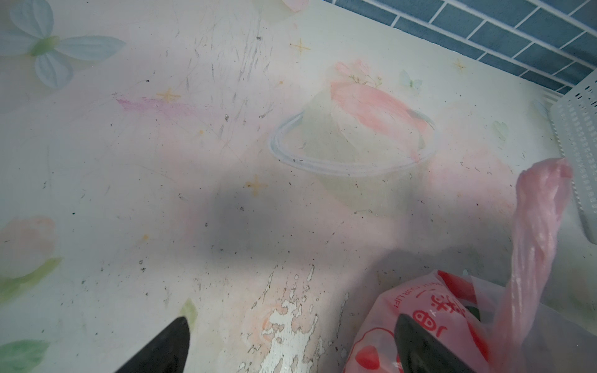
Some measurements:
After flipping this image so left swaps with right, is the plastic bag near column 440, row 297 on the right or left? Left
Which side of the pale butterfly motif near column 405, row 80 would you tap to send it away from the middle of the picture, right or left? Left
